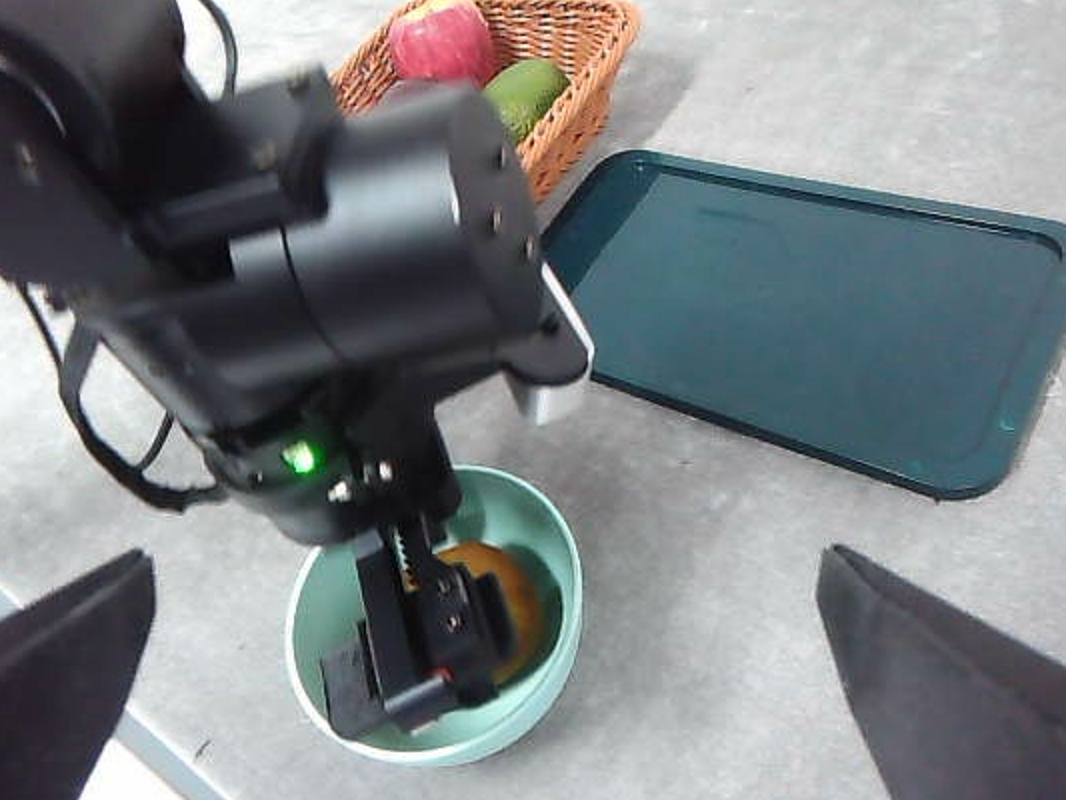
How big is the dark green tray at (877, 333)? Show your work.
Actual size ≈ 26.5 cm
Edges: (561, 214), (1047, 376)
Size in pixels = √((1047 − 561)² + (376 − 214)²) = 512 px
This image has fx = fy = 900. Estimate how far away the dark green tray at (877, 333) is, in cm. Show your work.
Distance = focal length × actual size / size in pixels = 900 × 26.5 / 512 = 46.6 cm
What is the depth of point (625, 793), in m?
0.33
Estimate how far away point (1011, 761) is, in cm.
8.4
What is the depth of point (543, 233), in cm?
53.9
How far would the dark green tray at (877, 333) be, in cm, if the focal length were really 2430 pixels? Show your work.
Distance = focal length × actual size / size in pixels = 2430 × 26.5 / 512 = 125.8 cm
